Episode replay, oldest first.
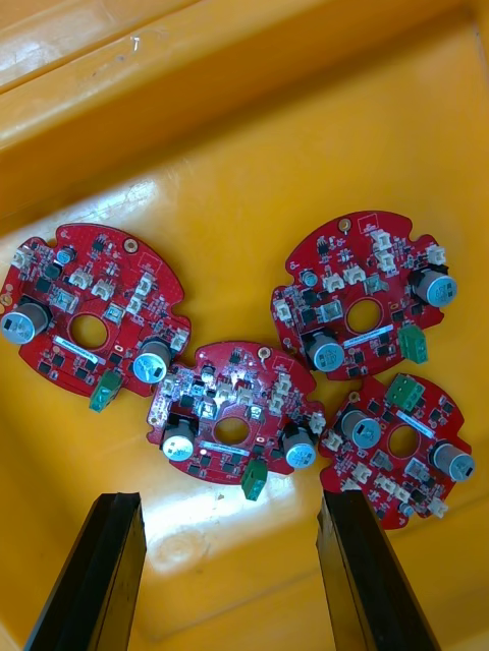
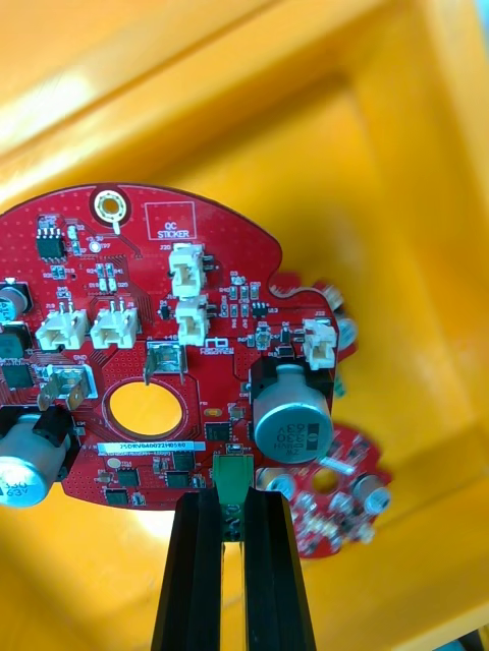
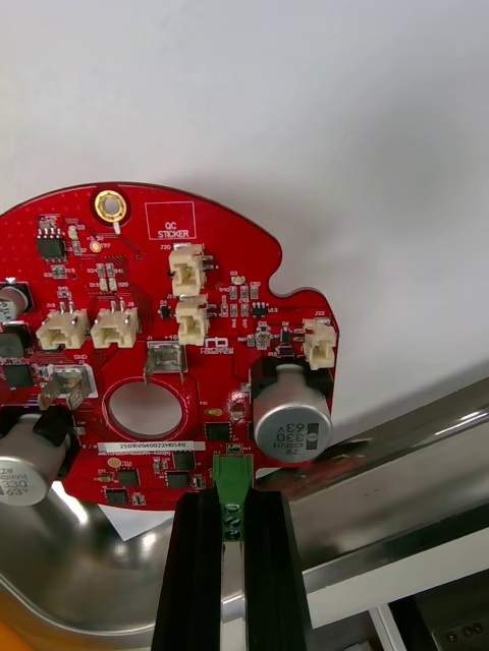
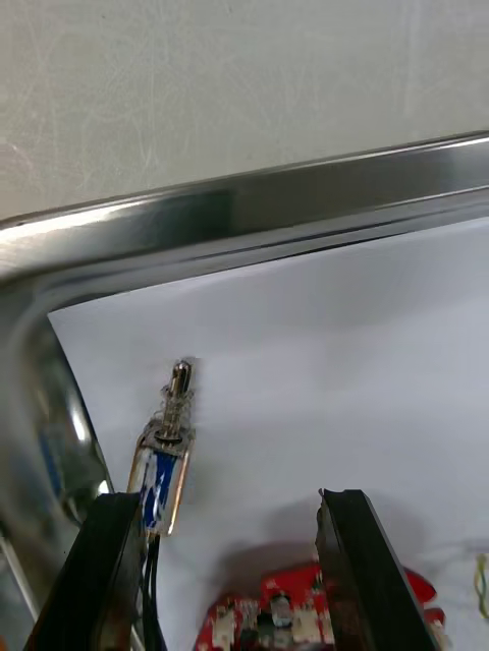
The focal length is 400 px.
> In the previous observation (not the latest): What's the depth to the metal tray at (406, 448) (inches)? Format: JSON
{"answer_in": 5.4}
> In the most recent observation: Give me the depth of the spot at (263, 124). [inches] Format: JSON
{"answer_in": 4.3}
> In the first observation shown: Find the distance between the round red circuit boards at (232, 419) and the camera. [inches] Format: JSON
{"answer_in": 8.8}
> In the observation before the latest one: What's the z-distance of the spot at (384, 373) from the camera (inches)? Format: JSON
{"answer_in": 5.3}
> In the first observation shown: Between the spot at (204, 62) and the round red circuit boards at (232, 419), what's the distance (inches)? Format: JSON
{"answer_in": 6.6}
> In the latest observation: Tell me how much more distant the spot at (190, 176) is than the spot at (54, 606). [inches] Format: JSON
{"answer_in": 1.5}
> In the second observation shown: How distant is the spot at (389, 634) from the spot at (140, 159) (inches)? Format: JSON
{"answer_in": 11.8}
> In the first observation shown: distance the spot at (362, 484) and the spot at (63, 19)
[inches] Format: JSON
{"answer_in": 9.9}
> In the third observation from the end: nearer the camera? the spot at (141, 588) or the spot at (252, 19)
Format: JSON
{"answer": "spot at (252, 19)"}
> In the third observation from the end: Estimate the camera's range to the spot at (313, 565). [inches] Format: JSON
{"answer_in": 10.7}
